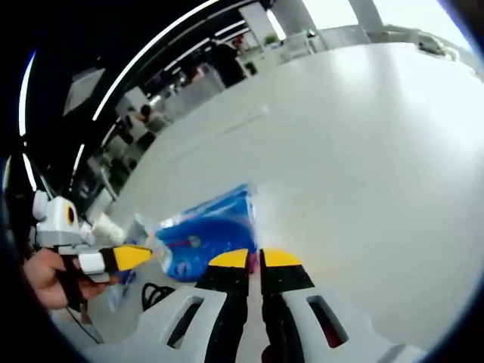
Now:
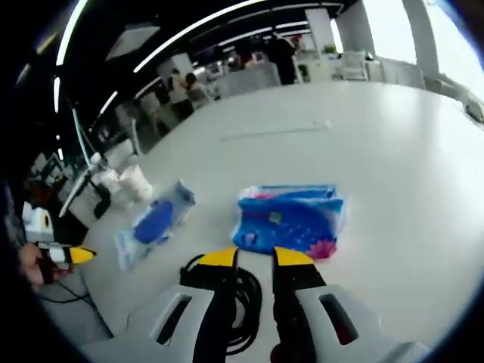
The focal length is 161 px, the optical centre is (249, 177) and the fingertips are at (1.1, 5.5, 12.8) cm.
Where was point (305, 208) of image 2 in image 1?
[216, 221]
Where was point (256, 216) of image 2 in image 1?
[180, 244]
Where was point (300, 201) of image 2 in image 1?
[209, 216]
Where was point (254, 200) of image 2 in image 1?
[171, 228]
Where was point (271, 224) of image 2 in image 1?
[194, 249]
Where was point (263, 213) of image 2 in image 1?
[184, 239]
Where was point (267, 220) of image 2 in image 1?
[190, 245]
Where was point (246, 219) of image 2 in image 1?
[175, 247]
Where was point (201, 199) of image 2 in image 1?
[154, 231]
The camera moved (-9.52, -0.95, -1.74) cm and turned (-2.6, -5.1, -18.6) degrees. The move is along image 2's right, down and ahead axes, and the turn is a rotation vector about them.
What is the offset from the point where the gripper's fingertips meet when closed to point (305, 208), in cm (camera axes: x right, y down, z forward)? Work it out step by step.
In image 1: (216, 221)
Lens distortion: small
With the camera's turn undone = (216, 221) rotated by (2.6, 5.1, 18.6) degrees = (220, 203)
Parallax in x = 220 − 305 = -85 px
Pixels from centre = 220 − 249 = -29 px
Depth = (focal length × move right − pixels from centre × move ahead) ÷ parallax = (161 × (-9.52) − (-29) × (-1.74)) ÷ (-85) = (-1532.72 − 50.46) ÷ (-85) = -1583.18 ÷ (-85) = 18.6 cm
Right of the camera ≈ 6.8 cm
Down from the camera ≈ 3.8 cm
From the fingertips = (right, down, depth) − fingertips = (6.8, 3.8, 18.6) − (1.1, 5.5, 12.8) = (5.7, -1.7, 5.8) cm
Would closing now pinch that exact spot? no
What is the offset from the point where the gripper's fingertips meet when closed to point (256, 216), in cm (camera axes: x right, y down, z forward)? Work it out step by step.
In image 1: (180, 244)
Lens distortion: too large to triangulate
Depth ≈ 20.5 cm
Right of the camera ≈ 1.0 cm
Down from the camera ≈ 5.1 cm
From the fingertips = (right, down, depth) − fingertips = (1.0, 5.1, 20.5) − (1.1, 5.5, 12.8) = (-0.1, -0.4, 7.7) cm
Would closing now pinch that exact spot? no
